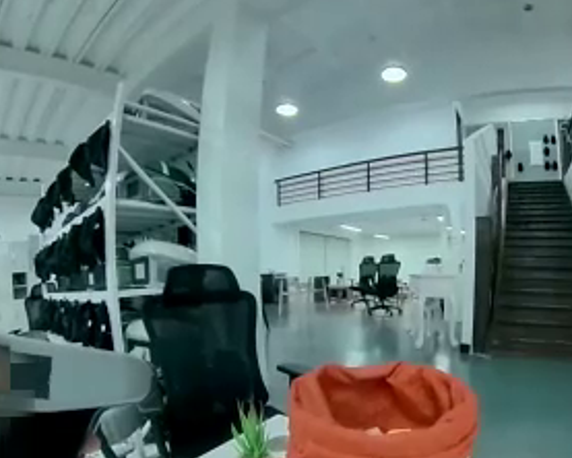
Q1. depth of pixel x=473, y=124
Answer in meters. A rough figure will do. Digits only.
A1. 5.36

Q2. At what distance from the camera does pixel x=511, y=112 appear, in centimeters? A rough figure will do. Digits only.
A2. 480

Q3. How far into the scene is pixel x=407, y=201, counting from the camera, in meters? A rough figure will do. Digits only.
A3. 5.73

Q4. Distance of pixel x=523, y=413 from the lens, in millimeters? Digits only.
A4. 1179

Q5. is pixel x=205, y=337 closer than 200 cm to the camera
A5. yes

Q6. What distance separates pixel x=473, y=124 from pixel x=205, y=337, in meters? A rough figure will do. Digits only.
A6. 6.08

